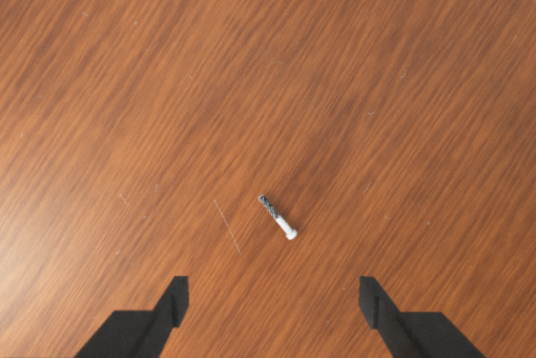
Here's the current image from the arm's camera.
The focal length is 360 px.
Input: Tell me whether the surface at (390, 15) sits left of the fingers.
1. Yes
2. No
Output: 2
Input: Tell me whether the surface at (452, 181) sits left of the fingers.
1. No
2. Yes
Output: 1
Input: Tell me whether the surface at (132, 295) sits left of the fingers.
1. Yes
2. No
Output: 1
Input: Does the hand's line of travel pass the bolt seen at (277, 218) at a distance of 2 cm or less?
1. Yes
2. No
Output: 1
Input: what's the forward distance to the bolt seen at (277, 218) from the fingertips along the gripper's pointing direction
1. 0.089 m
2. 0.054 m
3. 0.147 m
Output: 3
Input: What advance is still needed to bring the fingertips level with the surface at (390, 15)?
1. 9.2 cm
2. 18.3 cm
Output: 2
